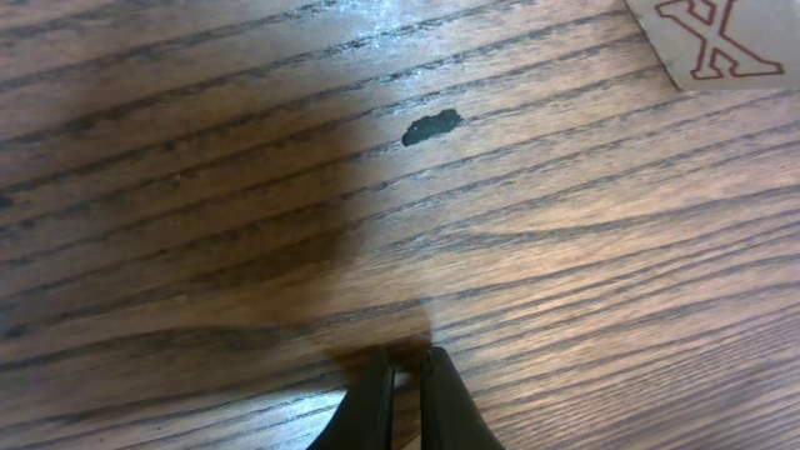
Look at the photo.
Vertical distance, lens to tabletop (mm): 83
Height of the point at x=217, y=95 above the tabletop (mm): 0
